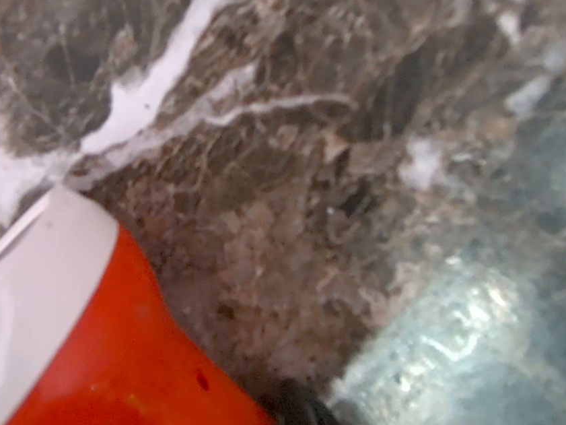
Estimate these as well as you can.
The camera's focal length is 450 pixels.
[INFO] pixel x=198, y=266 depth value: 9.6 cm.
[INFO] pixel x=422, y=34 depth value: 8.5 cm.
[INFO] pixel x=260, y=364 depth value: 10.4 cm.
